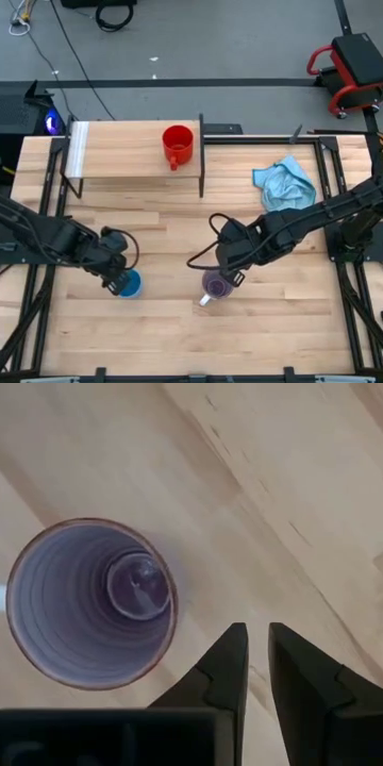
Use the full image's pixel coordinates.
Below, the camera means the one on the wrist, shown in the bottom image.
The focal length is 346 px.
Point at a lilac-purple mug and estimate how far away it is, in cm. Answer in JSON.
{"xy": [91, 600], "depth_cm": 24.1}
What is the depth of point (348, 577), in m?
0.272
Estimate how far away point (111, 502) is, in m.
0.267
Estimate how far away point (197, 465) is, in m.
0.265
